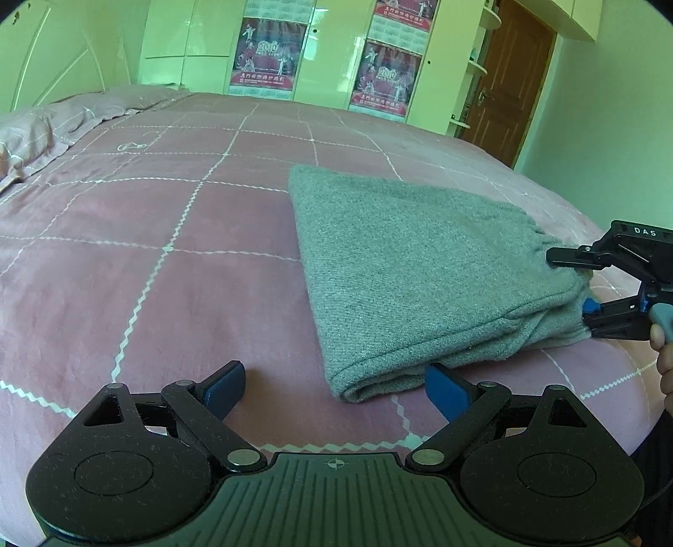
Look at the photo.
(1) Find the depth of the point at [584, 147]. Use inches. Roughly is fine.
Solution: 72in
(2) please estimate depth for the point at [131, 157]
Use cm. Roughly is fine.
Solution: 36cm
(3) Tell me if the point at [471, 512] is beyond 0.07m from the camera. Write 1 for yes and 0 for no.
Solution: 0
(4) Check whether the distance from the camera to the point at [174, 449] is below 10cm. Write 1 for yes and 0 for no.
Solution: 1
